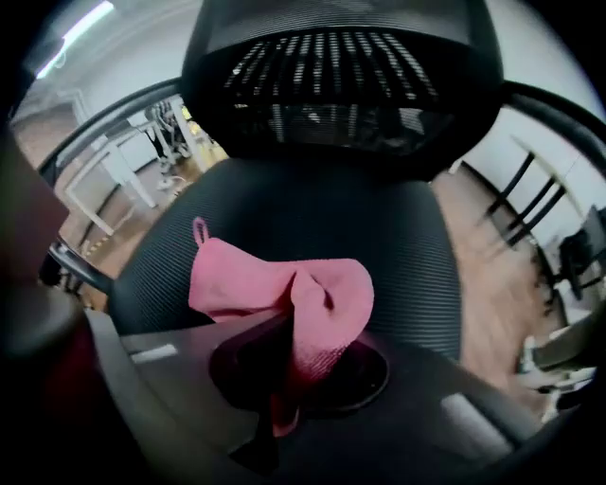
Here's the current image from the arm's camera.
Camera-to-cloth located at [274, 290] range?

0.099 m

how far away is the ribbed seat located at [312, 204] from the camera in this shot

0.180 m

Please identify which of pixel [287, 260] and pixel [271, 283] is nearest the camera.

pixel [271, 283]

Can you tell if pixel [239, 279] is more than 0.15 m away from the camera? Reply YES or NO.

NO

Say which is more distant from the camera: pixel [194, 170] or pixel [359, 237].

pixel [194, 170]

